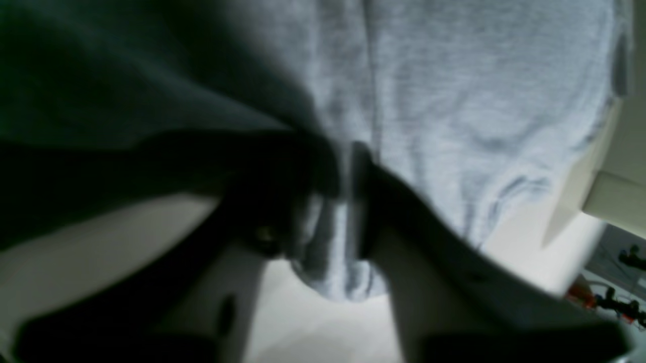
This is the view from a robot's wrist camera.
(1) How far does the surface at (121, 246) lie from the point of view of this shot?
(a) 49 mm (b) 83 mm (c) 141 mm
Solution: (b) 83 mm
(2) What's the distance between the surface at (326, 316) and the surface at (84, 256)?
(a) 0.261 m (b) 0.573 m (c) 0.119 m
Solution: (c) 0.119 m
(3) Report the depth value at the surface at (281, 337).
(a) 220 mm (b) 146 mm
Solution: (b) 146 mm
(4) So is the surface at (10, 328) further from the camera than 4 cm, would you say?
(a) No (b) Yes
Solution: (b) Yes
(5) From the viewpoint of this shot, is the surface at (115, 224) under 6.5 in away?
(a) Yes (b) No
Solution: (a) Yes
